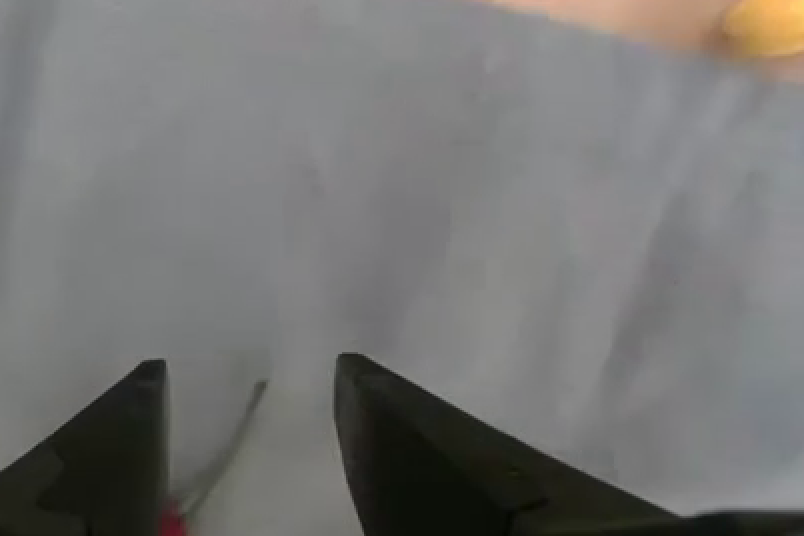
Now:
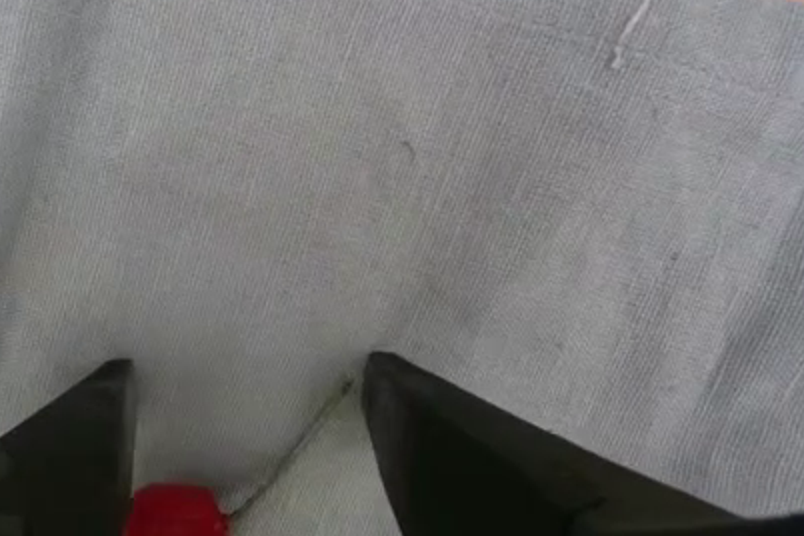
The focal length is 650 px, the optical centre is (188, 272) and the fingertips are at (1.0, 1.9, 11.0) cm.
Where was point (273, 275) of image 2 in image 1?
[214, 287]
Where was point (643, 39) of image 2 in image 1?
[510, 76]
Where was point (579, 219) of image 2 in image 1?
[477, 228]
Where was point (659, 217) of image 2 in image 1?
[547, 224]
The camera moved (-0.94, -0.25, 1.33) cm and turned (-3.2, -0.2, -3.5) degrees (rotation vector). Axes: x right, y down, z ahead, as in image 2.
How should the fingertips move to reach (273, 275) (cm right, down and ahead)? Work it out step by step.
Same point in image 1: (214, 287)
Lens distortion: small
Without the rotation = (214, 287) rotated by (3.2, 0.2, 3.5) degrees = (216, 252)
Parallax in x = 216 - 273 = -57 px
Pixels from centre = 216 - 188 = 28 px
Depth = (focal length · move right - pixels from centre · move ahead) / parallax = (650 · (-0.94) - 28 · 1.33) / (-57) = (-611 - 37.24) / (-57) = -648.24 / (-57) = 11.4 cm
Right of the camera = (x - centre x) · depth / focal length = (273 - 188) · 11.4 / 650 = 1.5 cm
Down from the camera = (y - centre y) · depth / focal length = (275 - 272) · 11.4 / 650 = 0.1 cm
Offset = (right, down, depth) - fingertips = (1.5, 0.1, 11.4) - (1.0, 1.9, 11.0) = (0.5, -1.8, 0.4) cm
If I closed now, would that point be between the fingertips? maybe
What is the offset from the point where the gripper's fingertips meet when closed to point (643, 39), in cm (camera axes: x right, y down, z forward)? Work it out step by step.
Same point in image 1: (510, 76)
Lens distortion: small
Without the rotation = (510, 76) rotated by (3.2, 0.2, 3.5) degrees = (531, 56)
Parallax in x = 531 - 643 = -112 px
Pixels from centre = 531 - 188 = 343 px
Depth = (focal length · move right - pixels from centre · move ahead) / parallax = (650 · (-0.94) - 343 · 1.33) / (-112) = (-611 - 456.19) / (-112) = -1067.19 / (-112) = 9.5 cm
Right of the camera = (x - centre x) · depth / focal length = (643 - 188) · 9.5 / 650 = 6.7 cm
Down from the camera = (y - centre y) · depth / focal length = (39 - 272) · 9.5 / 650 = -3.4 cm
Offset = (right, down, depth) - fingertips = (6.7, -3.4, 9.5) - (1.0, 1.9, 11.0) = (5.7, -5.3, -1.5) cm
If I closed now, would that point be between the fingertips? no
